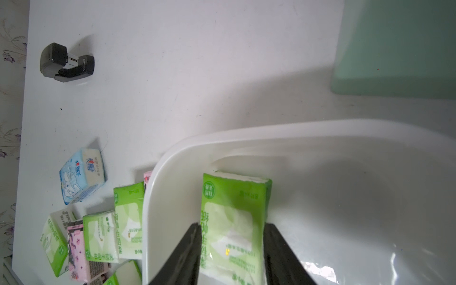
<question>On which side of the stapler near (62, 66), left or right as the camera sees it, should a brace go so it doesn't tip when the gripper pushes it sideways? Answer in JSON.</question>
<answer>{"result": "left"}</answer>
<question>In a y-up frame laid over the photo, is the y component of the offset vector from the stapler toward the light green pack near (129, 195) positive or negative? Answer in JSON.</question>
<answer>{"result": "negative"}</answer>
